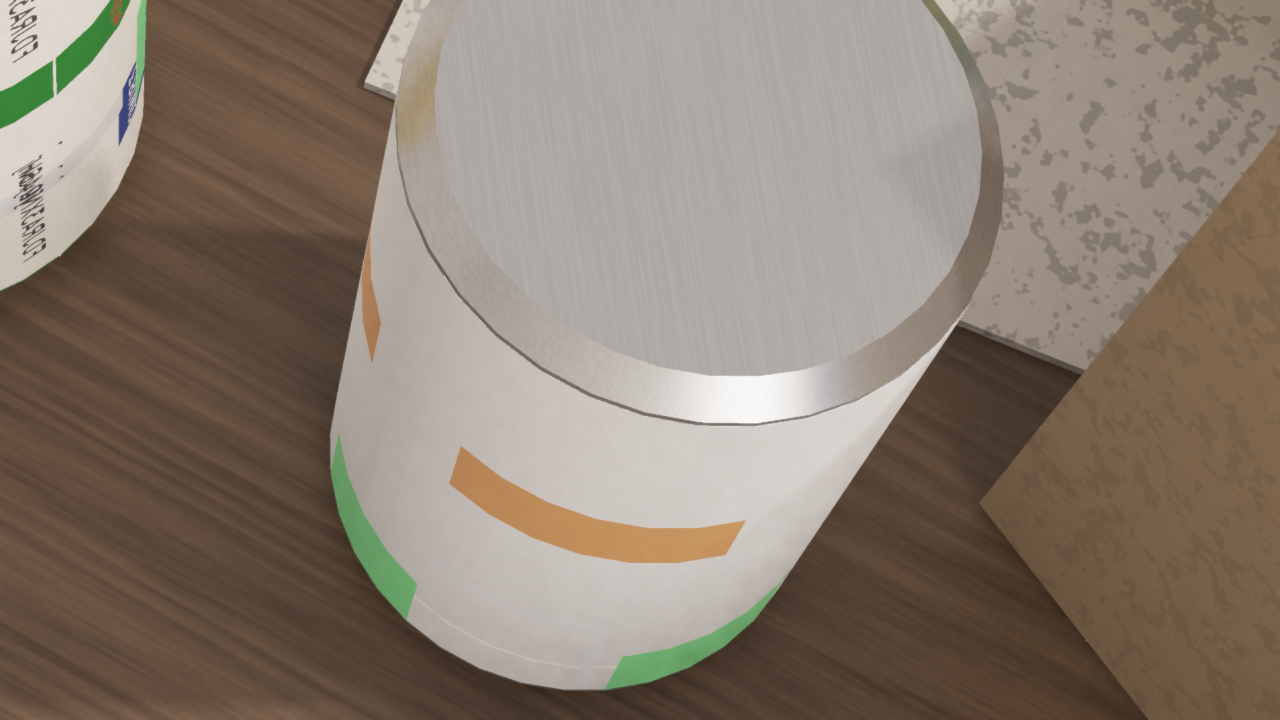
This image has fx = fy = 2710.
[request] Camera distance of the can near (646, 311)?
1. 0.308m
2. 0.152m
[reply] 1
[request] Distance, the can near (646, 311) to the surface at (509, 387)?
[reply] 0.020m
[request] Depth-wise, the surface at (973, 464) or the surface at (510, 31): which comes first?
1. the surface at (973, 464)
2. the surface at (510, 31)
[reply] 2
[request] Using depth, how far is the surface at (627, 416) from the surface at (973, 464)?
1. 0.287m
2. 0.134m
[reply] 2
